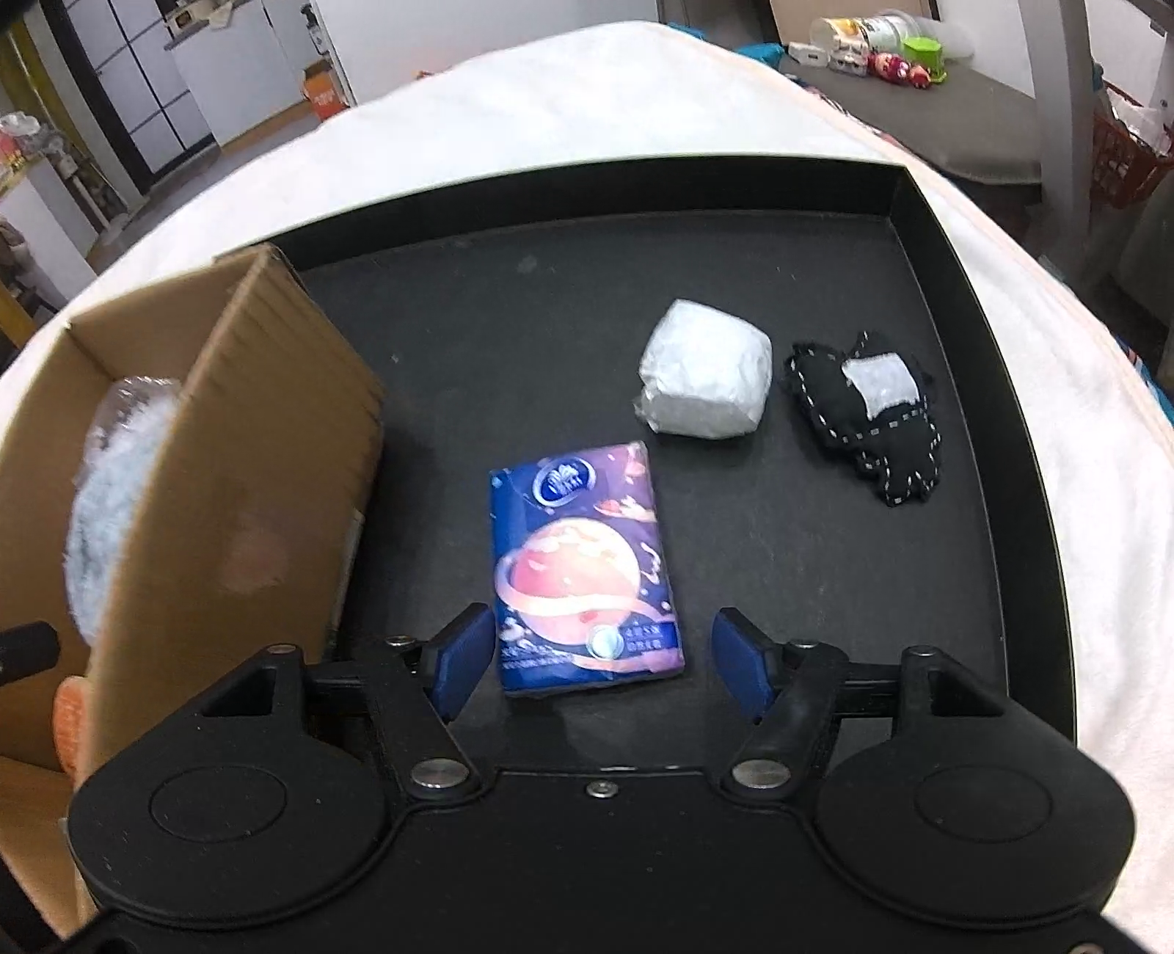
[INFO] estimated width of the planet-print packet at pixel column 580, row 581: 4.8 centimetres.
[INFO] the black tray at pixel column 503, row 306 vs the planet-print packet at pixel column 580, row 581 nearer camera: The planet-print packet.
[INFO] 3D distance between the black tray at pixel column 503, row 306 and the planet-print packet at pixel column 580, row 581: 13.7 centimetres.
